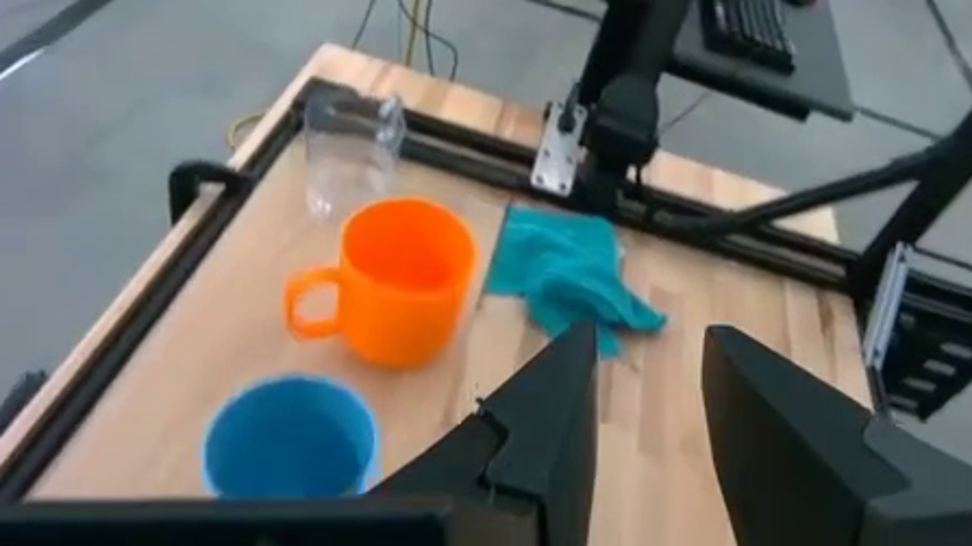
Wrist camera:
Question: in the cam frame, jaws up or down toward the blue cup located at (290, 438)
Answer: Down from the camera's view.

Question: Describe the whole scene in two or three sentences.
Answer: A black two-fingered gripper reaches over a wooden work surface with black rails along its edges. On the surface are an orange mug, a blue cup, a clear plastic container and a crumpled teal cloth. A grey floor with some cables is visible beyond, along with a keyboard on a dark stand.

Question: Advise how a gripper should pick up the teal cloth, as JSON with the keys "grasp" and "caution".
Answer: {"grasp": "Pinch a raised fold from above and lift straight up", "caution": "Keep the fingertips from pressing hard into the wood beneath"}

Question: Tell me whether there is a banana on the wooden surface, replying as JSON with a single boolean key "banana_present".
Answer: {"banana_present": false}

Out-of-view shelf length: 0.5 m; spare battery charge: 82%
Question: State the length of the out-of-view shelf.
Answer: 0.5 m

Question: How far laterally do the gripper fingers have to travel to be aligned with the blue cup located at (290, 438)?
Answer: About 17.0 centimetres to the left.

